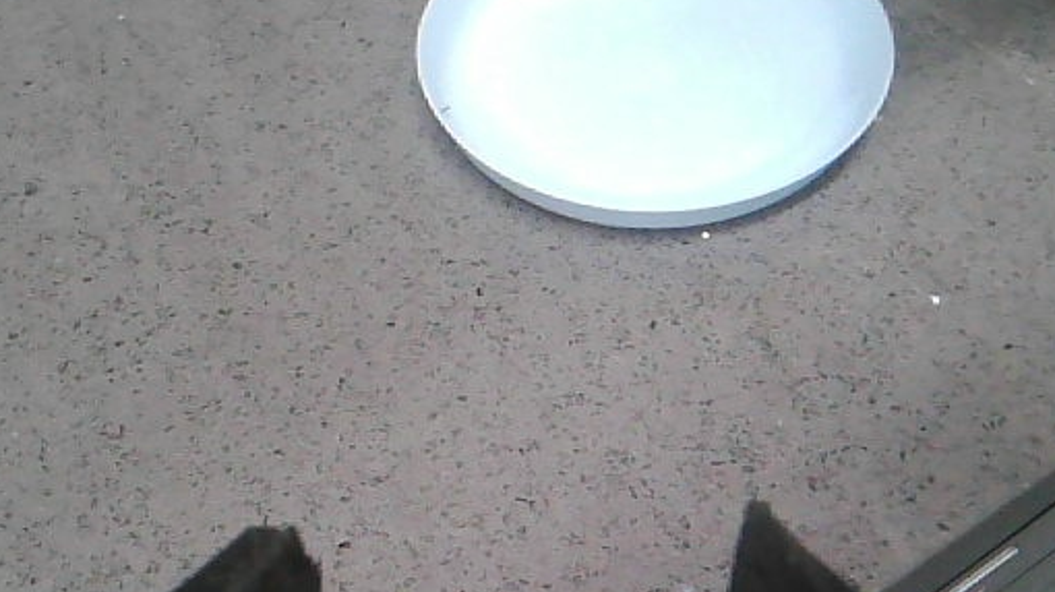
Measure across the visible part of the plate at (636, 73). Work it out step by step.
True size ≈ 17.9 cm
Edge pixels: (418, 73), (890, 73)
Size in pixels = 890 − 418 = 472 px
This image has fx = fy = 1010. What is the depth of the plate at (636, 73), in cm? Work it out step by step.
Depth = focal length × true size / size in pixels = 1010 × 17.9 / 472 = 38.3 cm
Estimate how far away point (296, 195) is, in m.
0.39
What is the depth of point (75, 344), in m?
0.35
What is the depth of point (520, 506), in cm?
30.9
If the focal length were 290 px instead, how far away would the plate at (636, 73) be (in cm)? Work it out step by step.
Depth = focal length × true size / size in pixels = 290 × 17.9 / 472 = 11.0 cm
